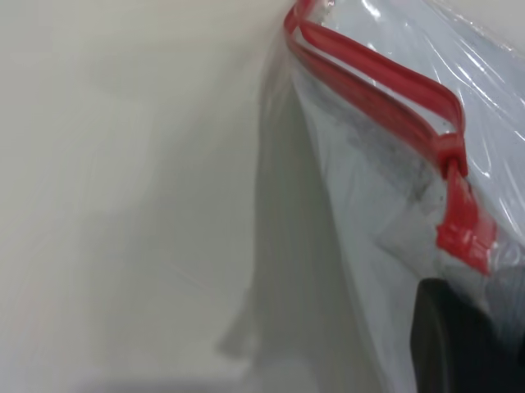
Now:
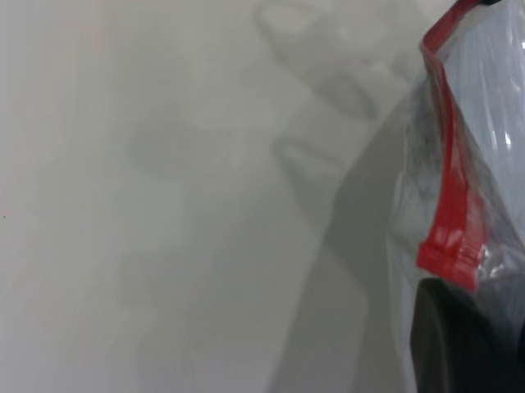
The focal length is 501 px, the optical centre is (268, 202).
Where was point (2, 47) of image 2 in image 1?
out of view
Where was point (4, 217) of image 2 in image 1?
out of view
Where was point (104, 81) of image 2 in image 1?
out of view
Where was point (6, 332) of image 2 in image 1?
out of view
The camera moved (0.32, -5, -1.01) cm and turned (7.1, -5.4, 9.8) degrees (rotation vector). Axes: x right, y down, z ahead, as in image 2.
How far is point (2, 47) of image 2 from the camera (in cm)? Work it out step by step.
Same point in image 1: out of view, so can't triangulate
Depth by eye ≈ 34.4 cm
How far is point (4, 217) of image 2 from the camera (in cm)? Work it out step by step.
Same point in image 1: out of view, so can't triangulate
Depth by eye ≈ 28.7 cm
